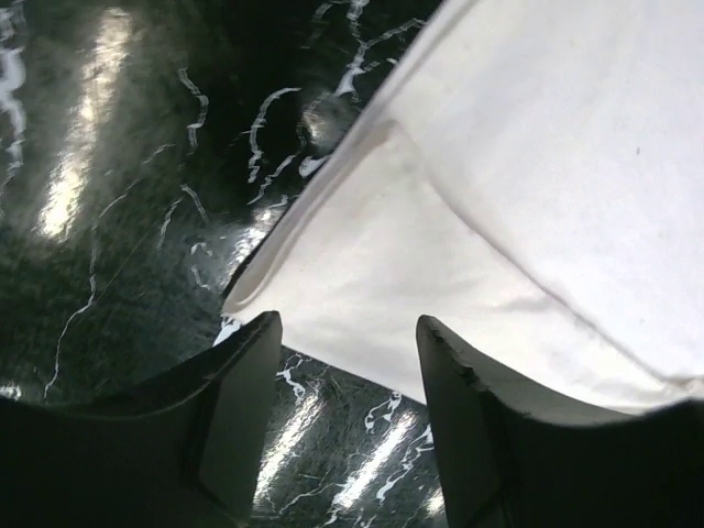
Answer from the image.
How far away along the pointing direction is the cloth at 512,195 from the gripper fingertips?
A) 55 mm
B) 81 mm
B
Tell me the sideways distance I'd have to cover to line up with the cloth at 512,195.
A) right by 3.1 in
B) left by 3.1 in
A
